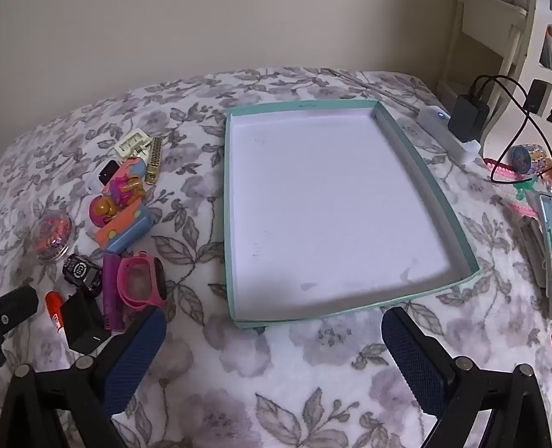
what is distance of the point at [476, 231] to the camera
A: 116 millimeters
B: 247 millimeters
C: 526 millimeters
B
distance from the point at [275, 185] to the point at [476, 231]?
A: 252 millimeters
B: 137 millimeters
A
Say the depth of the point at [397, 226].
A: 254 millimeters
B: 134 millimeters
A
